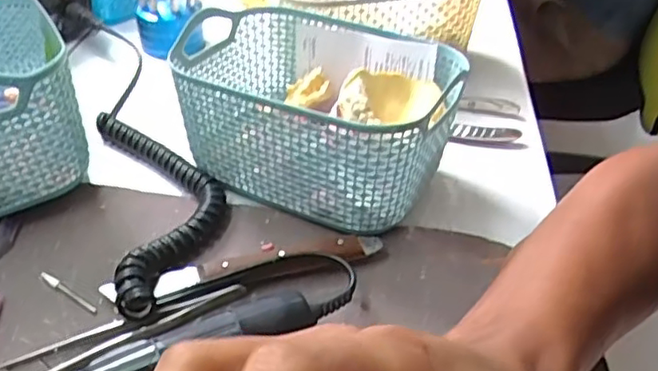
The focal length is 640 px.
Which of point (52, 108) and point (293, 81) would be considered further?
point (293, 81)

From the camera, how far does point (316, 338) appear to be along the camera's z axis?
0.153m

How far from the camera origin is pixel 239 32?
44.3 cm

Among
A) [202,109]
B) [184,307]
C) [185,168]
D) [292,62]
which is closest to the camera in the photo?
[184,307]

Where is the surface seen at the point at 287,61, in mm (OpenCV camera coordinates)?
(-31, -90, 464)

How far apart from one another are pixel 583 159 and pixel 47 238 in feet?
4.980

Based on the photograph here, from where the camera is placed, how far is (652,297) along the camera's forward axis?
1.022 ft

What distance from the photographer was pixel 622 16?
1.232 metres

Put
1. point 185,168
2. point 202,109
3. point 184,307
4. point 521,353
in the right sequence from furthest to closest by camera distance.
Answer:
point 185,168, point 202,109, point 184,307, point 521,353

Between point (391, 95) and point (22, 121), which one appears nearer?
point (22, 121)

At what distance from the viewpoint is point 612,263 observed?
0.290m

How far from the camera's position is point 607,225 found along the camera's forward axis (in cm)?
31.1

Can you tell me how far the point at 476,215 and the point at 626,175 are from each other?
0.090 m

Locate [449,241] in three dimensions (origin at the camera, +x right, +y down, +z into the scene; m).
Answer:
(0.071, 0.033, 0.383)

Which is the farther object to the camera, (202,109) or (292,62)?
(292,62)

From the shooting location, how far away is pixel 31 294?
33.5 cm

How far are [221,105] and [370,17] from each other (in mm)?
161

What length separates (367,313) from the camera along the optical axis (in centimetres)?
33.9

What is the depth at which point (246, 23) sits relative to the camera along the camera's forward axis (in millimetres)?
442

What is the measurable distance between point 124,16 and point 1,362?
0.389 metres

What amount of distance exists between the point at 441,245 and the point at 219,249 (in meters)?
0.130

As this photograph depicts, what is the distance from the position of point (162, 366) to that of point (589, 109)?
1.187m

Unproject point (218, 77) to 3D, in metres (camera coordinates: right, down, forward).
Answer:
(-0.077, -0.074, 0.439)
